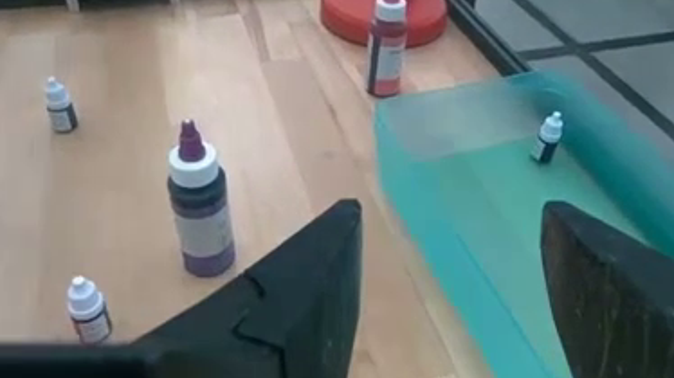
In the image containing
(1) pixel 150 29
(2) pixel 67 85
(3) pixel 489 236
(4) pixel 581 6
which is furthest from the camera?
(4) pixel 581 6

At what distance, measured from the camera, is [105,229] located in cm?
43.9

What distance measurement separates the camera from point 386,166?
17.76 inches

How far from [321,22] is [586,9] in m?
2.252

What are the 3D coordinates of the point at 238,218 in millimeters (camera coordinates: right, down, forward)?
(-72, 21, 449)

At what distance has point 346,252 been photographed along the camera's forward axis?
92 millimetres

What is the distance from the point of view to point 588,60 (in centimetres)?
219.0

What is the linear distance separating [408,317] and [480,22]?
395 millimetres

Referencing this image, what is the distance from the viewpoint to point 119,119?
1.738 ft

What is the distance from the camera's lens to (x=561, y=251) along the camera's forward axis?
0.092 meters

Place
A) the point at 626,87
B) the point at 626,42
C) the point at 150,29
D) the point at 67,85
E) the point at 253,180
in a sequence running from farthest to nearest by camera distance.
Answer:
the point at 626,42, the point at 626,87, the point at 150,29, the point at 67,85, the point at 253,180

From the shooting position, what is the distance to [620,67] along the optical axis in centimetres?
216.6

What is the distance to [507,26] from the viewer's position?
2366 mm

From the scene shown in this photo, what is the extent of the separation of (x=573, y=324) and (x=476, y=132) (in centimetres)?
42.5

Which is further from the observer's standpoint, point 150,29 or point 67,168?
point 150,29

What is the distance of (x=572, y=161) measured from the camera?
50.2 centimetres

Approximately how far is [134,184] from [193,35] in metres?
0.229

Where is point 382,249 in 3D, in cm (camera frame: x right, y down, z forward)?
(3.4, 4.3, 43.2)

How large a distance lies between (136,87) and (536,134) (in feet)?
1.230

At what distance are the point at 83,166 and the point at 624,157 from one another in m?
0.428

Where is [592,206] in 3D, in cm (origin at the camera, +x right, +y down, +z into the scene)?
(20.8, 1.4, 46.5)

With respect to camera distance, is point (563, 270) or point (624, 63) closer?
point (563, 270)

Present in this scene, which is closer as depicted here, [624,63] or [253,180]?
[253,180]
